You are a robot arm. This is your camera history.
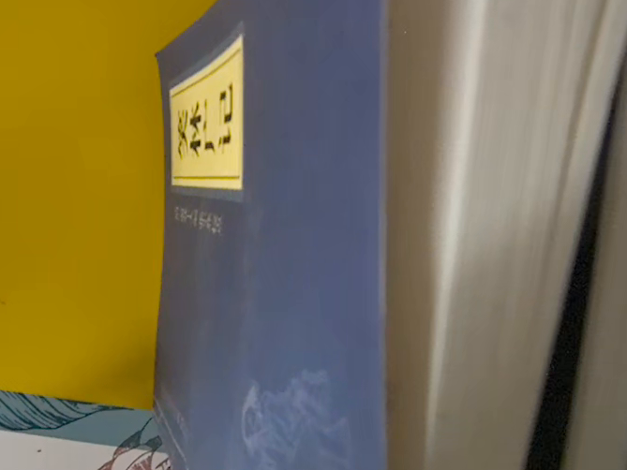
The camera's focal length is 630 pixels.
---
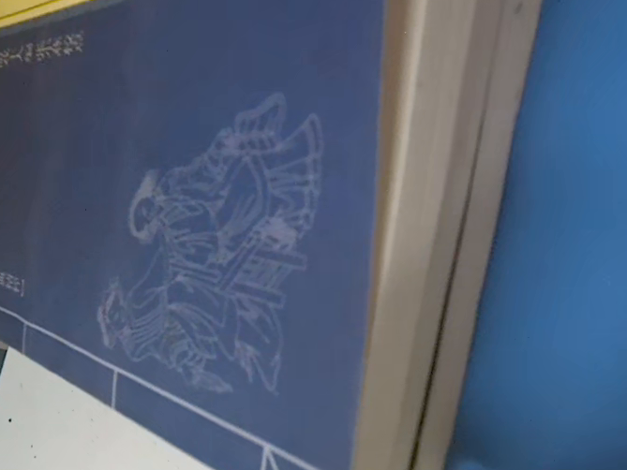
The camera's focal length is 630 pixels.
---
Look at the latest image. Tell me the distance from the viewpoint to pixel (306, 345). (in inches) ~3.9 in
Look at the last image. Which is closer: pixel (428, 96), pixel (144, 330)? pixel (428, 96)
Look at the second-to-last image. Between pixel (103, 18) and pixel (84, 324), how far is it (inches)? ~4.1 in
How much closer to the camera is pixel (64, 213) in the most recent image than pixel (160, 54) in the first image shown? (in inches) 3.0 in
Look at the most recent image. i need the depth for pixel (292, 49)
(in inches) ~4.1 in
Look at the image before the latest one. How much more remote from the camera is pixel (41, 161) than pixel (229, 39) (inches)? ~2.9 in
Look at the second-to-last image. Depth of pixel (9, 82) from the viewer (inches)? ~8.5 in
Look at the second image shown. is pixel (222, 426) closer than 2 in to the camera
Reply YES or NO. NO
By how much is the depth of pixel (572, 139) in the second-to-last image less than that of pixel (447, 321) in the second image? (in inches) 1.4 in
